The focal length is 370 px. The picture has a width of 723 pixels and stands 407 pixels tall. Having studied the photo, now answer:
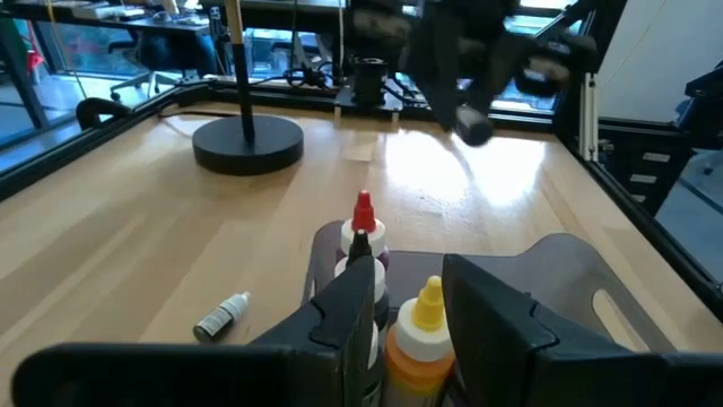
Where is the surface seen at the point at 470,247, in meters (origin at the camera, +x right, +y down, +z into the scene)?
(0.113, 0.042, 0.391)

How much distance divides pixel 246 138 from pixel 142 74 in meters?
3.637

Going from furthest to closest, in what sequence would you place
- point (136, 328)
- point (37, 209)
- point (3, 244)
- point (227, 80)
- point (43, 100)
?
point (43, 100) > point (227, 80) > point (37, 209) > point (3, 244) > point (136, 328)

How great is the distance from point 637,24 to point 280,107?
3.112 m

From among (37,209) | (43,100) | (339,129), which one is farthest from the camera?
(43,100)

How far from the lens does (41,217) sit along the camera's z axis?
382mm

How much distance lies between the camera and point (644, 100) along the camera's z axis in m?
2.870

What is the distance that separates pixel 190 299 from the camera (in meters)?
0.306

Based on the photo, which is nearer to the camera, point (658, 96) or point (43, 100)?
point (658, 96)

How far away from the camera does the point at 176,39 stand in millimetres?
2245

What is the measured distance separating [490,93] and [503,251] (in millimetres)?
192

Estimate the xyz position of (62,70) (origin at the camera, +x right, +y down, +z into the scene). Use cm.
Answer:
(-292.2, -132.3, 350.4)

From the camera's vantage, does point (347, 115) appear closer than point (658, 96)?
Yes

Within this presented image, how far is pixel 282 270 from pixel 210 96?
1.671ft

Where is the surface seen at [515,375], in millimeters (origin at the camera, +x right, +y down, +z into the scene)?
(25, 28, 61)

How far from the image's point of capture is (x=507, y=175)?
541mm

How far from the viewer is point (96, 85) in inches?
133.85

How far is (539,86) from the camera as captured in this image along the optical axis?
274 mm

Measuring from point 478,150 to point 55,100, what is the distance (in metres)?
3.913

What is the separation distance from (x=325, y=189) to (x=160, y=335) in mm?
251

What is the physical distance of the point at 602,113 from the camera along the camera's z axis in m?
0.739

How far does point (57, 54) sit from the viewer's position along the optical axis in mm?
3424
